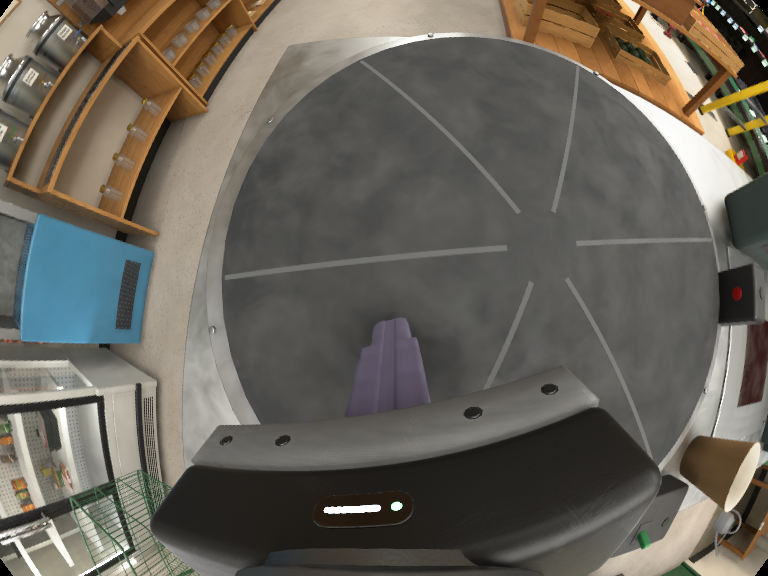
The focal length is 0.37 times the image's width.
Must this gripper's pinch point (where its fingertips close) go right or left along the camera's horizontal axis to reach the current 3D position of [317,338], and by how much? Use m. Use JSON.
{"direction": "left", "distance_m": 0.053}

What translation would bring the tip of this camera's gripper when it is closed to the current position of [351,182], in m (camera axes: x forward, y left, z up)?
(0.023, 0.031, 0.112)

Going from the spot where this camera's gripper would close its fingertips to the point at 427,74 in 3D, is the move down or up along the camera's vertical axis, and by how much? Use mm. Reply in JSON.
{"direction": "up", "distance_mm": 235}

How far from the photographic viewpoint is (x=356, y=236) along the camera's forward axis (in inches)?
7.85

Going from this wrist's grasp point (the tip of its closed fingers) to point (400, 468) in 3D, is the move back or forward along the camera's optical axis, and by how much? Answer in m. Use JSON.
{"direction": "back", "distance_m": 0.134}

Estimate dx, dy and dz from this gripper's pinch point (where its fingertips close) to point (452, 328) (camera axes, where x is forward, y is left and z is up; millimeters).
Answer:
(0, -39, 5)

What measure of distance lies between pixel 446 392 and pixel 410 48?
1.067 feet

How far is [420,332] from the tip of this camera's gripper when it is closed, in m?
0.018

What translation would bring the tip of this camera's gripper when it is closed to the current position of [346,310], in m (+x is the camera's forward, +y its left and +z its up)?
(0.010, 0.032, 0.016)

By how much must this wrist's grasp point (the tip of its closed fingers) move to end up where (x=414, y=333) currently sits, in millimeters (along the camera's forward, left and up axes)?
(3, -14, 1)

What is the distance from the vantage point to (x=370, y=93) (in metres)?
0.217

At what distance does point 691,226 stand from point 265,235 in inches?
16.43

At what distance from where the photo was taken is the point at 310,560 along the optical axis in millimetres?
27

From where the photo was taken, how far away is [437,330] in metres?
0.184

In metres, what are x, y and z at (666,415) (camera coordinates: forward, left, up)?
(0.146, -0.259, -0.117)

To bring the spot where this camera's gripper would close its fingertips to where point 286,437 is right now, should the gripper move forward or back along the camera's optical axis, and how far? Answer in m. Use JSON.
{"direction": "back", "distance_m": 0.116}

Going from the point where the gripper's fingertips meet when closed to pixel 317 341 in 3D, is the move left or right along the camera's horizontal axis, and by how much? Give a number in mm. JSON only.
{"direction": "left", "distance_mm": 53}

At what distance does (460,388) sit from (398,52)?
1.042 feet

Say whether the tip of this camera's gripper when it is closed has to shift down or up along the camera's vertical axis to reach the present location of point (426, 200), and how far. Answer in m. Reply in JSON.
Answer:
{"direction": "up", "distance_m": 0.095}

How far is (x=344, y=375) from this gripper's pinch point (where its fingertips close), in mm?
45
